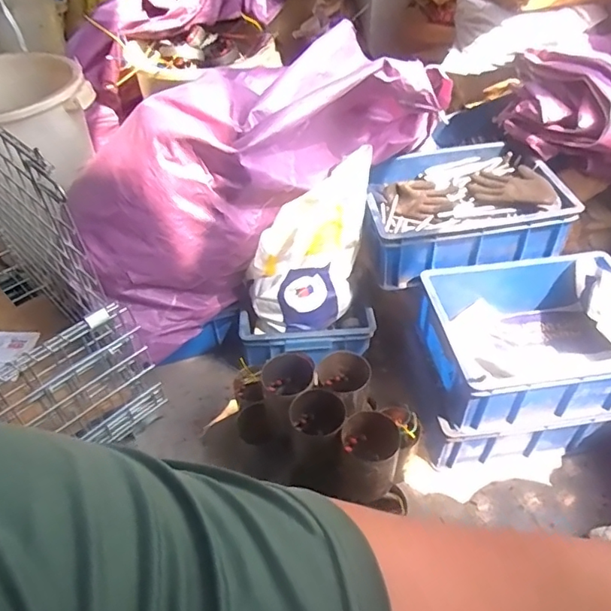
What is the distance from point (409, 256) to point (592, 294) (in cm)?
37.6

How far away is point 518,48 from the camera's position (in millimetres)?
1286

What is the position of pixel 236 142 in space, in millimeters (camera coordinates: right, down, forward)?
(-115, -271, 857)

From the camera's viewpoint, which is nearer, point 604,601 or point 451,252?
point 604,601

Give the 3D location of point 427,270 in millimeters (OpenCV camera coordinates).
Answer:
(243, -69, 1028)

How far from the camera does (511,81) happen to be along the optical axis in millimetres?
1323

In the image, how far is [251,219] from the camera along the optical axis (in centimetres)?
93.6

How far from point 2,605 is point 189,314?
3.025ft

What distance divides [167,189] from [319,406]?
17.87 inches

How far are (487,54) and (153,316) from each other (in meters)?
1.052

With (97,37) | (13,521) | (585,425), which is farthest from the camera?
(97,37)

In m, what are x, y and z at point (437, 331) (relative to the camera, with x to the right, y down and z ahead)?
(0.257, 0.051, 1.001)

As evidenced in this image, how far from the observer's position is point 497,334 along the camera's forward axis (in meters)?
1.059

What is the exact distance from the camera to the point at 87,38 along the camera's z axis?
1392 millimetres

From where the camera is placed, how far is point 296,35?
65.05 inches

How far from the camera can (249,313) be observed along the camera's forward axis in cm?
115.1

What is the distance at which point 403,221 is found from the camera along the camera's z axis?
1108 millimetres

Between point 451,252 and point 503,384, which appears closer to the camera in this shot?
point 503,384

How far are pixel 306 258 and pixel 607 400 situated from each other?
614mm

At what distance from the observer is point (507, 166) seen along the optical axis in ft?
3.808

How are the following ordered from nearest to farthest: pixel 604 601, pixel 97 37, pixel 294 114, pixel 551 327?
pixel 604 601 < pixel 294 114 < pixel 551 327 < pixel 97 37

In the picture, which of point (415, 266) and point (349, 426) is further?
point (415, 266)

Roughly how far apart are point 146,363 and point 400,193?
0.645 metres
